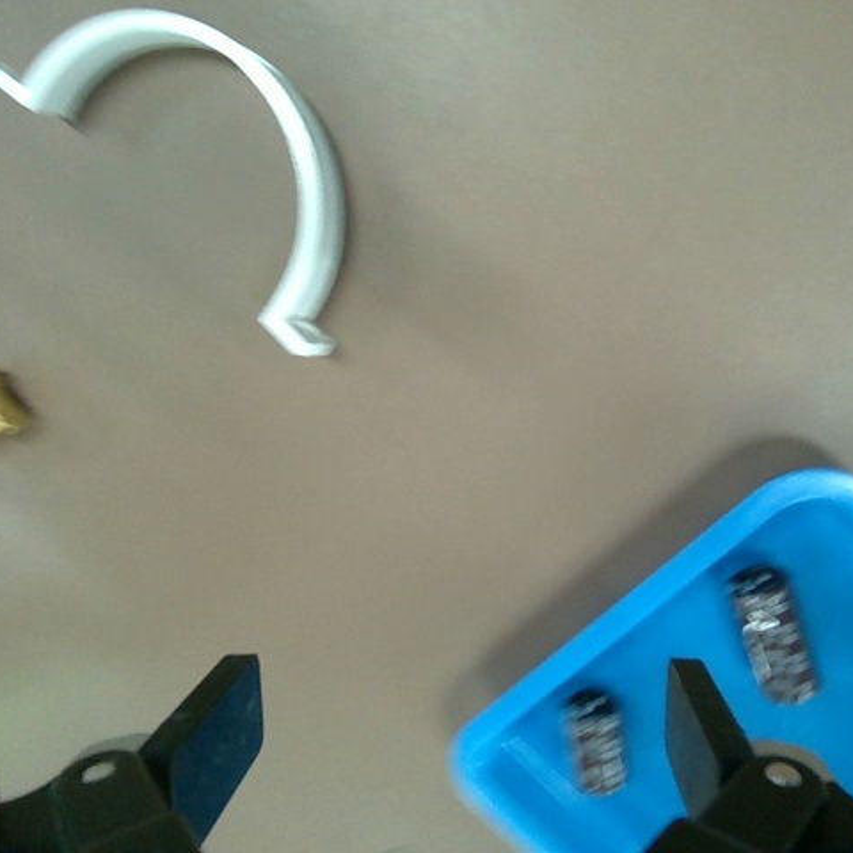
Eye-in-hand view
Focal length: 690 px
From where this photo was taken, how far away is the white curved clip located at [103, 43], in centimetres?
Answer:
31.4 centimetres.
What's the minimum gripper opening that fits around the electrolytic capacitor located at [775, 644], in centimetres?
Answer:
2.6 centimetres.
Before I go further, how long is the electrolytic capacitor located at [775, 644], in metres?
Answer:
0.065 metres.
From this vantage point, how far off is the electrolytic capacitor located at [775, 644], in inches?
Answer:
12.5 inches.
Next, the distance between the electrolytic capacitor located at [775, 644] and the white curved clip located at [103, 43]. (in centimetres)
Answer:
41.5 centimetres.
